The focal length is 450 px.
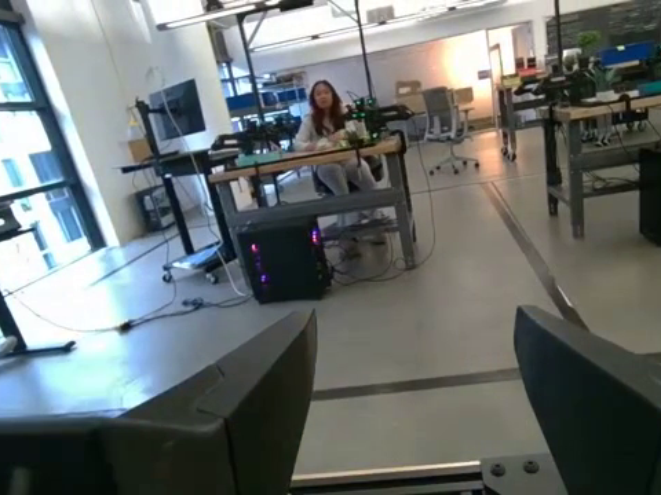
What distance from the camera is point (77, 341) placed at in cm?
288.3

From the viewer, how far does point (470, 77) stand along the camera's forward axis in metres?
4.618

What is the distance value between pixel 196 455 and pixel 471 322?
2102mm

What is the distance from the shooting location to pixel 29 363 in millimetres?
2715

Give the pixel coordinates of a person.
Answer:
(322, 112)

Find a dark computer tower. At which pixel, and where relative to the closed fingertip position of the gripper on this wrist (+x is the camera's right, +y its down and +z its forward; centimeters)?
(285, 261), offset (-28.5, 6.9, 267.1)

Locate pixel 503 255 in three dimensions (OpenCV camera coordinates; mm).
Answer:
(1070, 46, 2674)

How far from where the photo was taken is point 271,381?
7.5 cm

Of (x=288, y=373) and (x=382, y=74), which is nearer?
(x=288, y=373)

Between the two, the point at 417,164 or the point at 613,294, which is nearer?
the point at 613,294

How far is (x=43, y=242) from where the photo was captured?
4.515 metres

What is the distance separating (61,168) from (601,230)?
4.988 meters

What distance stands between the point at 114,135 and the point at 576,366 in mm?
5338

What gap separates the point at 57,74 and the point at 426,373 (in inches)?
173.76

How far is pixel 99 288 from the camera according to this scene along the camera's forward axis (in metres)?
3.812

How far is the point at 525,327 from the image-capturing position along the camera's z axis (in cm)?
9.8

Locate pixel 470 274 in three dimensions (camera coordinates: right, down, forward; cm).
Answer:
(80.5, 15.4, 250.4)

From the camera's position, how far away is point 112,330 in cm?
295.1

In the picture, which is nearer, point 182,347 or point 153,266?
point 182,347
